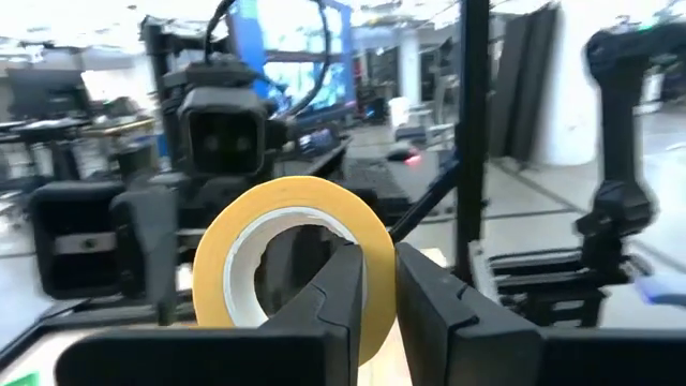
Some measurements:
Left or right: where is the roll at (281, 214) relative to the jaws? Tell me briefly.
Left, judging by the image.

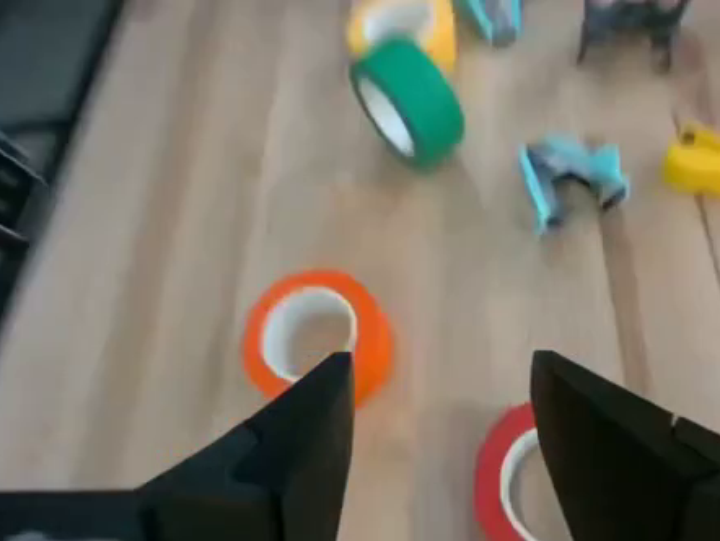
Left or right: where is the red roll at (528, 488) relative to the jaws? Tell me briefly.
Right, judging by the image.

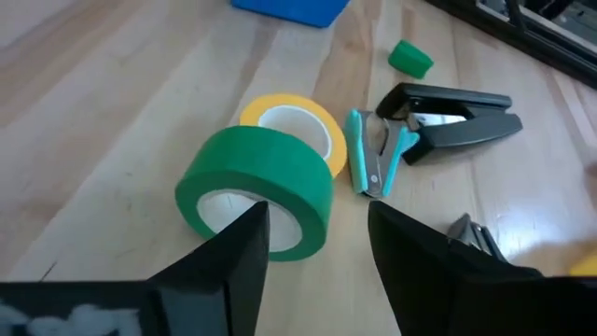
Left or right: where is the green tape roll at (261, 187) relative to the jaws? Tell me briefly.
Left, judging by the image.

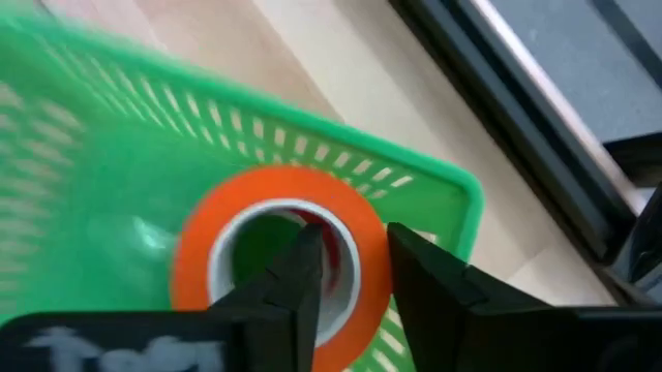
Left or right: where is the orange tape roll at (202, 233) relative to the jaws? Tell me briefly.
Left, judging by the image.

